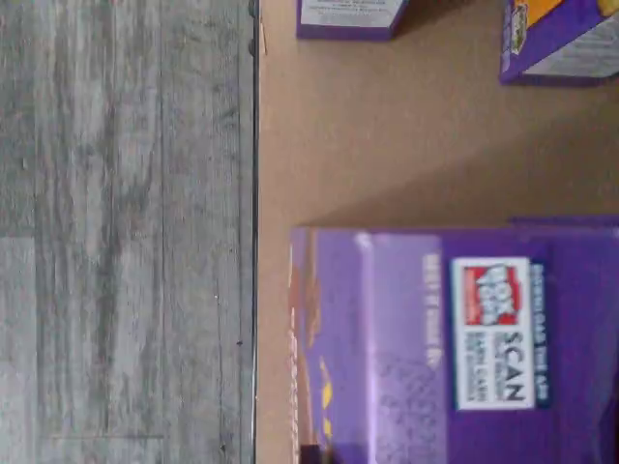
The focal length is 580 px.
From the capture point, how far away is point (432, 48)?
294mm

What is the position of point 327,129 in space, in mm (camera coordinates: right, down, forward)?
(5, -57, 294)

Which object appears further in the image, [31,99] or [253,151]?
[31,99]

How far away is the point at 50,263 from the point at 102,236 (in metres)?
0.04

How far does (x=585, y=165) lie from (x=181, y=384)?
264 mm

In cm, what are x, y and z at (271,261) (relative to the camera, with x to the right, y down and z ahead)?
(-2.4, 1.0, 29.6)

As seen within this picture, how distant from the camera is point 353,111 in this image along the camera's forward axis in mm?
294

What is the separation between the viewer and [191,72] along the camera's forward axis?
0.36 metres

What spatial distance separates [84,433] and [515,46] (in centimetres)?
32.7

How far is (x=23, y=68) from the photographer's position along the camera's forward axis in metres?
0.35

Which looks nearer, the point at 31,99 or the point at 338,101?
the point at 338,101

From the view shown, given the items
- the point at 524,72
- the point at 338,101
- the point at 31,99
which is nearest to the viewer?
the point at 524,72

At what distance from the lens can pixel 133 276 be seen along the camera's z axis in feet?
1.18

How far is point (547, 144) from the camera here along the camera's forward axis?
0.30 meters

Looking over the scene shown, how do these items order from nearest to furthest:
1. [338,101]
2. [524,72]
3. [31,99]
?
1. [524,72]
2. [338,101]
3. [31,99]

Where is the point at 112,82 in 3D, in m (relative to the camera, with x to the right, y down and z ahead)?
(-0.124, -0.097, 0.355)

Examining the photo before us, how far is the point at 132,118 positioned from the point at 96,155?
0.03m

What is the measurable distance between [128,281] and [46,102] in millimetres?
118

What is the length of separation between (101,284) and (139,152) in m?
0.08

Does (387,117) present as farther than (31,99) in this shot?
No

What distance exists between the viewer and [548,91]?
0.30 meters

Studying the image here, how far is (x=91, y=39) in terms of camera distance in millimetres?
353

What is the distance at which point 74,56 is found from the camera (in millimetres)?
353
